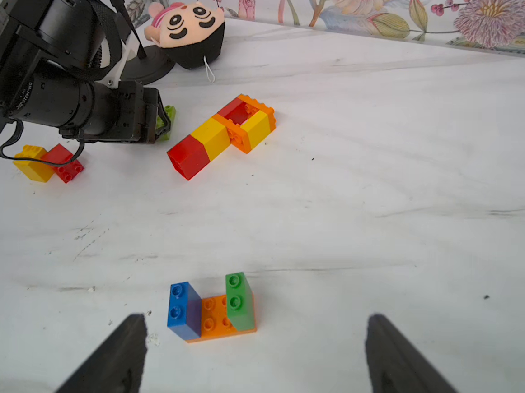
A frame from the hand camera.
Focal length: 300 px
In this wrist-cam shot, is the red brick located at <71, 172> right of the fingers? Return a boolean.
False
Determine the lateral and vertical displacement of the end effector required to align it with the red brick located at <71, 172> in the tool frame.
265 mm to the left, 114 mm down
